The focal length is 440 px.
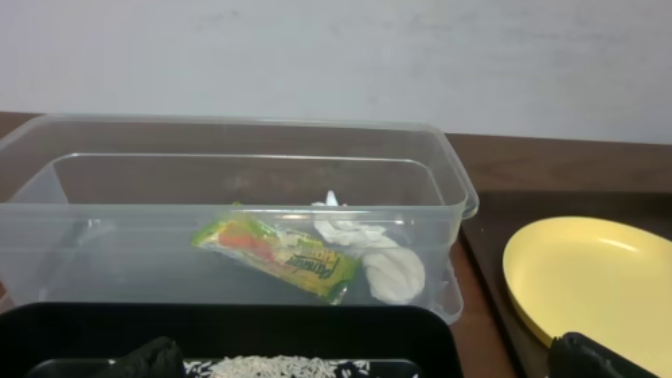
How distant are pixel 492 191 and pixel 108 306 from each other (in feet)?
1.200

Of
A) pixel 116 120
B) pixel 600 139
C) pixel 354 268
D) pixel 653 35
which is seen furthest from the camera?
pixel 600 139

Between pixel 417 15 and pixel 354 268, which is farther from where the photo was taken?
pixel 417 15

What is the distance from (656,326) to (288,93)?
47.7cm

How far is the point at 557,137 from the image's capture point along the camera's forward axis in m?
0.602

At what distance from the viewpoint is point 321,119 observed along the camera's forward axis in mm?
610

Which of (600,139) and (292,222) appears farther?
(600,139)

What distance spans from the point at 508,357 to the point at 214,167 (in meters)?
0.272

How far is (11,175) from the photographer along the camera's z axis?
306 mm

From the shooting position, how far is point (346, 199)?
1.306ft

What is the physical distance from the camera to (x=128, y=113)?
2.039ft

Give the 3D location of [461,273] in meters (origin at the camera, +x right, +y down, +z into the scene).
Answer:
(0.105, 0.070, 0.354)

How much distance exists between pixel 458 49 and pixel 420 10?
7.0 centimetres

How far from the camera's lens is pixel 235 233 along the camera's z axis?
266mm

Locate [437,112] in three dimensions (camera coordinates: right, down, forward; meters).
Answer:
(0.140, -0.105, 0.595)

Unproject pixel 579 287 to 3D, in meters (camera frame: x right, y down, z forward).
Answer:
(0.197, 0.079, 0.336)

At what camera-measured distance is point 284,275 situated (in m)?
0.284

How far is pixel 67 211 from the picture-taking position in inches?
9.82

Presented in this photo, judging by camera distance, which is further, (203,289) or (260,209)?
(203,289)

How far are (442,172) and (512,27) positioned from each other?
0.320 metres

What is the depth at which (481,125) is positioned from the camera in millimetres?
600

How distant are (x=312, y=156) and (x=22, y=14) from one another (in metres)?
0.449

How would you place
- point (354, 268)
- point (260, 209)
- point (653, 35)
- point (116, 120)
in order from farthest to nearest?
point (653, 35) > point (116, 120) > point (354, 268) > point (260, 209)
